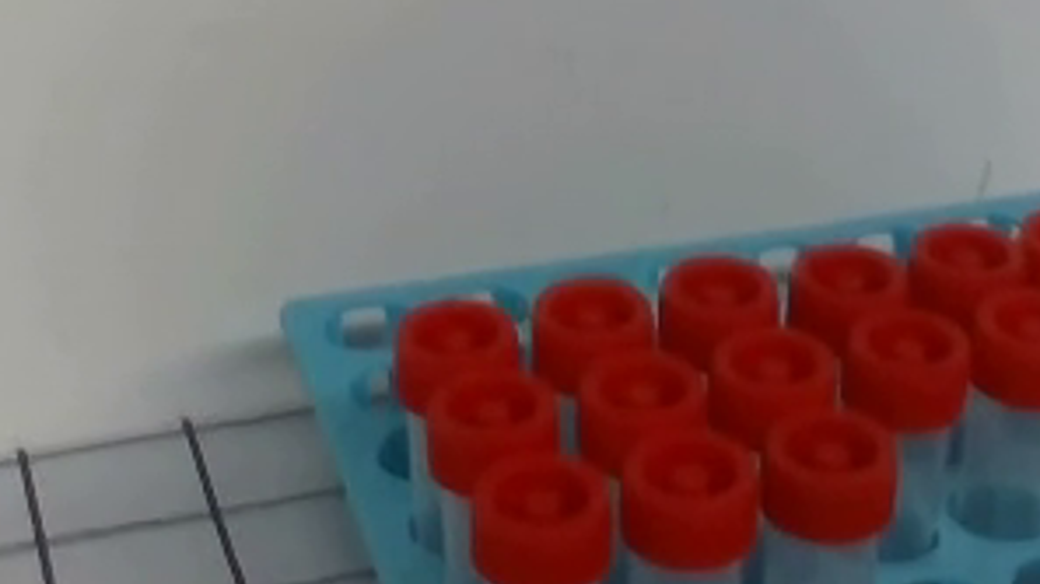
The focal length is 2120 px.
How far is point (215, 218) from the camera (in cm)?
63.6
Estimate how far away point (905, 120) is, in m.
0.698
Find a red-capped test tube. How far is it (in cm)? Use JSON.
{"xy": [901, 365], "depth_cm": 47.5}
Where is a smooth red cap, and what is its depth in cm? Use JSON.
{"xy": [544, 540], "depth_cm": 42.0}
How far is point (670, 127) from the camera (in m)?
0.669
